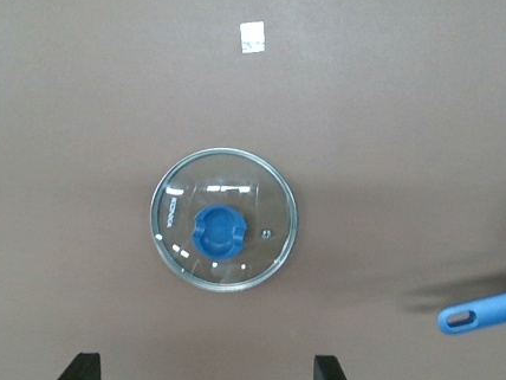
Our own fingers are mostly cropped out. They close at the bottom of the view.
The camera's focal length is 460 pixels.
Input: Compute the distance along the gripper's forward axis from the finger tips to the blue knob.
(A) 184.5 cm
(B) 33.2 cm
(C) 58.8 cm
(D) 104.2 cm
Output: B
